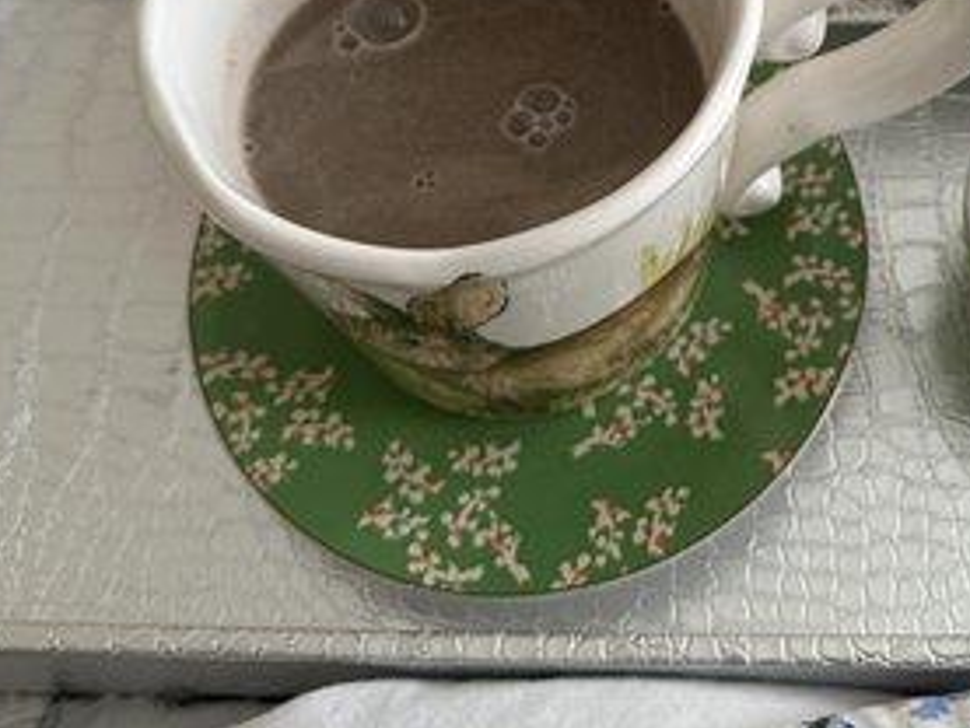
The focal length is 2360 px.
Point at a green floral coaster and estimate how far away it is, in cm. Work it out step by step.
Pixel: (541, 463)
Endpoints: (239, 463), (849, 351)
Apparent size = √((849 − 239)² + (463 − 351)²) = 620 px
Real size ≈ 12.1 cm
Distance from the camera = focal length × real size / apparent size = 2360 × 12.1 / 620 = 46.1 cm
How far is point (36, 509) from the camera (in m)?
0.475
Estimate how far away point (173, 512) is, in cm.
47.1
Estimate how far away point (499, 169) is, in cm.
44.2
